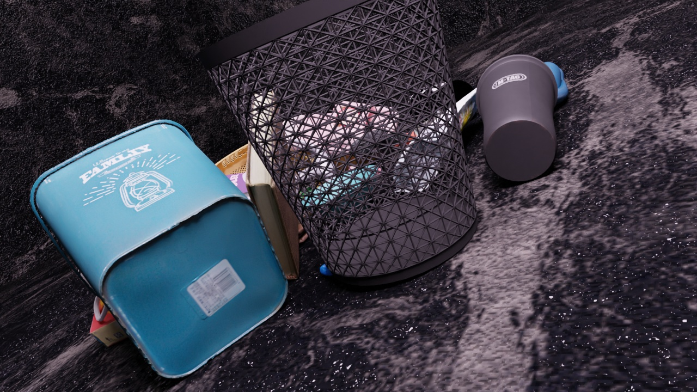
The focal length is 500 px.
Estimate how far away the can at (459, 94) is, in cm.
96.1
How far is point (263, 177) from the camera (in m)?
0.89
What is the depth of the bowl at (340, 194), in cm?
71.6
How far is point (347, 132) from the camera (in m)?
0.84
